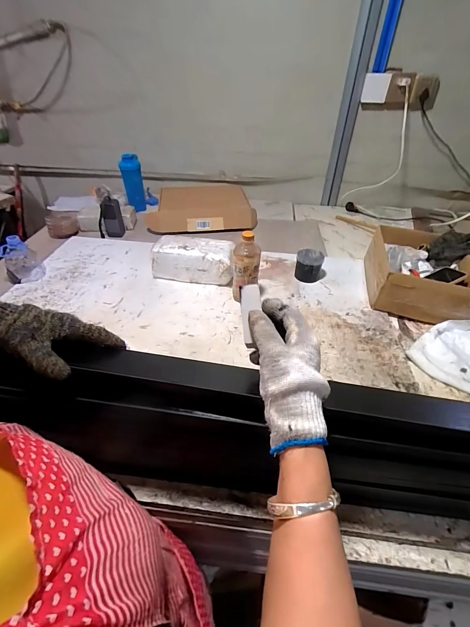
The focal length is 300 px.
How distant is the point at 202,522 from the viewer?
46.1 cm

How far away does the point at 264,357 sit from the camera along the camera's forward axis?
0.951ft

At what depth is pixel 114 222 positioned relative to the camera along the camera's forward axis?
1135 millimetres

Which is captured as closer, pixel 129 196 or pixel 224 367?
pixel 224 367

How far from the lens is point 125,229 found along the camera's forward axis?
47.92 inches

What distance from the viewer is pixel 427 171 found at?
1267mm

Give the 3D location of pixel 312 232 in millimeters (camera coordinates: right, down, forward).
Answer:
(328, -344, 1270)

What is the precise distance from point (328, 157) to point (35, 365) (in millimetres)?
1383

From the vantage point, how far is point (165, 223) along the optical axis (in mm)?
1196

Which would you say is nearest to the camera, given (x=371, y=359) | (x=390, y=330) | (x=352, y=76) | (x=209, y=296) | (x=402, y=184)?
(x=371, y=359)

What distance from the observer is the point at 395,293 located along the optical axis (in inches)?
30.77

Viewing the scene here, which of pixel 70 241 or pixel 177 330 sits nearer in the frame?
pixel 177 330

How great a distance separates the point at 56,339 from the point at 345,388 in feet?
1.196

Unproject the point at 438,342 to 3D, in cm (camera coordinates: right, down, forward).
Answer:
(49.9, 7.0, 73.4)

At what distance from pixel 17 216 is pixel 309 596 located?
213.9 cm

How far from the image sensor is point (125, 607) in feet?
0.635

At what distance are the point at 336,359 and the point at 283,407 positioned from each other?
0.458 metres

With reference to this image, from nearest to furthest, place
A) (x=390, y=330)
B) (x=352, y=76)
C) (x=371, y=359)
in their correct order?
(x=371, y=359), (x=390, y=330), (x=352, y=76)

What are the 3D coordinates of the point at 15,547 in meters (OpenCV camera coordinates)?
(-0.131, 0.140, 0.179)

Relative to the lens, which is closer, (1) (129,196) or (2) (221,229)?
(2) (221,229)

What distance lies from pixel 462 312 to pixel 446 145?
897 mm

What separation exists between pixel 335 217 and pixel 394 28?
62.6 cm

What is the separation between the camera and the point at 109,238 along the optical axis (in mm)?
1156
